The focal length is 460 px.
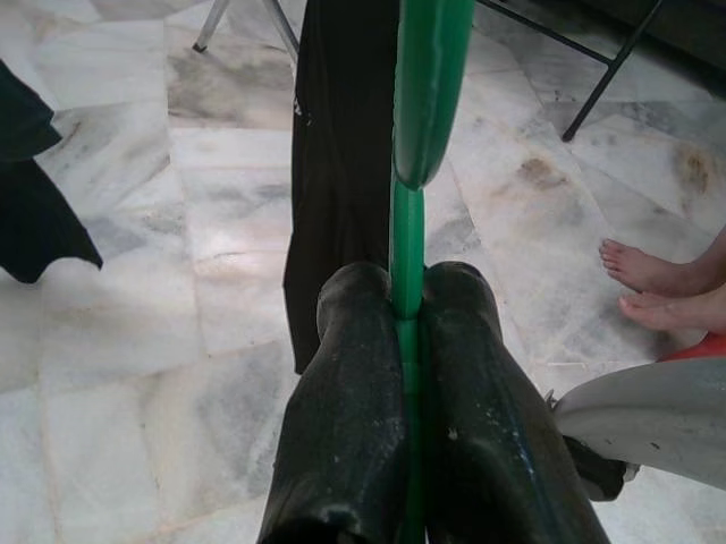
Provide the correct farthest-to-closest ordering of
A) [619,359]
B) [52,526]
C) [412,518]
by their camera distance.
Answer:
[619,359], [52,526], [412,518]

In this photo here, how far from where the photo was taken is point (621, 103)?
1.229 metres

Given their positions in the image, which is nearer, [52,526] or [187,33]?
[52,526]

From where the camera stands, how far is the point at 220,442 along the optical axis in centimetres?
73.9

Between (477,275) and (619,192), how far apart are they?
118.1 centimetres

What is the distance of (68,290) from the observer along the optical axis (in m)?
0.822

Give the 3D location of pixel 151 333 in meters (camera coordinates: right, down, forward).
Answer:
(-0.380, 0.108, 0.803)

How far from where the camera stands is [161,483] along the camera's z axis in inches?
27.57

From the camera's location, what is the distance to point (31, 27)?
1.115 metres

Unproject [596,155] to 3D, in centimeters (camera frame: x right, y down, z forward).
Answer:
(57.9, -29.4, 113.1)

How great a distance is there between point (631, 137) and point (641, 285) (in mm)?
466

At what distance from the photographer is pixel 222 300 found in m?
0.847

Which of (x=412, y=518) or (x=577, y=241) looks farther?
(x=577, y=241)

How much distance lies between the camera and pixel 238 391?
0.778m

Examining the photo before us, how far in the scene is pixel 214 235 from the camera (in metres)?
0.908

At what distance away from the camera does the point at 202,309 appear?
2.737ft

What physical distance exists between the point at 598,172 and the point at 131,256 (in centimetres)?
107.0

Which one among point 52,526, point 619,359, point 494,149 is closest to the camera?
point 52,526

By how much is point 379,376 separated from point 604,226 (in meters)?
1.126

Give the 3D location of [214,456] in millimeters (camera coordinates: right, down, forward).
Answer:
(-243, 296, 729)

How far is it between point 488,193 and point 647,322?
0.416 meters

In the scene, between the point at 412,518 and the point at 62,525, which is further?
the point at 62,525

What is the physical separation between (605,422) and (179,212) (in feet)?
2.735
